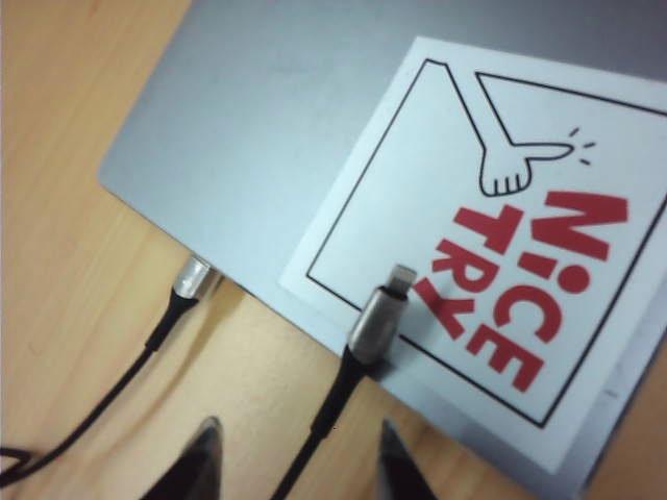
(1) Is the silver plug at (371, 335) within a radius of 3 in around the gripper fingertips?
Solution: yes
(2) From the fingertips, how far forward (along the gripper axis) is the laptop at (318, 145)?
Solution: About 9.2 cm, forward only.
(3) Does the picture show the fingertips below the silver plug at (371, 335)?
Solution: Yes.
